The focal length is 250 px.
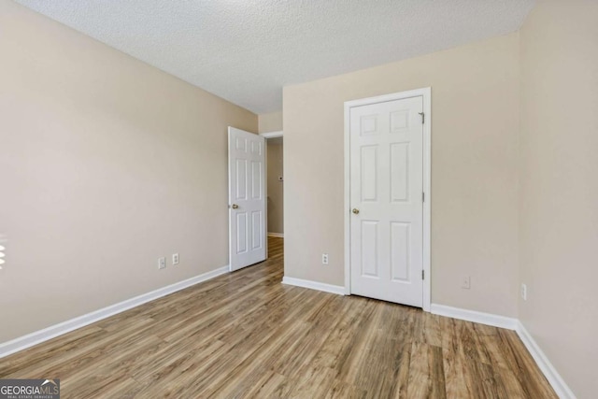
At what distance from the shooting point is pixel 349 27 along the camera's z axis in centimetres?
204

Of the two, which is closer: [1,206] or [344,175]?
[1,206]

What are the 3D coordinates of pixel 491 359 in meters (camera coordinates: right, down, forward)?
(1.30, 1.07, 1.69)

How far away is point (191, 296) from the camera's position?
2.77 metres

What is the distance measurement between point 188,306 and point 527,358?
9.16ft

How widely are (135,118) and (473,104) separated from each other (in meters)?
3.21

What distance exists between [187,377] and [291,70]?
285 centimetres

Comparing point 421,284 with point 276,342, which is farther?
point 421,284

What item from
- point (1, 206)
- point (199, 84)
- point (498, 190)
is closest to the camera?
point (1, 206)

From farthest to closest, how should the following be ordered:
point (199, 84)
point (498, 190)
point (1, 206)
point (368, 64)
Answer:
1. point (199, 84)
2. point (368, 64)
3. point (498, 190)
4. point (1, 206)

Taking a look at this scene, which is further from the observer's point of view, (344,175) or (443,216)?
(344,175)

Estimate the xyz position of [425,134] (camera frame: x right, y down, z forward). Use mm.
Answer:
(1199, -620, 2383)

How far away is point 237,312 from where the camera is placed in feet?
7.84

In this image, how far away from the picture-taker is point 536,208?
1730mm

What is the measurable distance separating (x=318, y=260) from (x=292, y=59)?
2195 mm

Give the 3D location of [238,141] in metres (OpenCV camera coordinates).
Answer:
(-0.88, -0.84, 3.65)

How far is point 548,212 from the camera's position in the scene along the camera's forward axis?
1568 millimetres

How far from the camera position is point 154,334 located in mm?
2031

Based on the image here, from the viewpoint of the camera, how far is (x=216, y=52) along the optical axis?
7.90 feet

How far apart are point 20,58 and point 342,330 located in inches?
125

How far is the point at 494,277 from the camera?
2152mm

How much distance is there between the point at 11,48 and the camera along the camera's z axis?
1770 millimetres

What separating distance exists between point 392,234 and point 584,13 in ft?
6.18
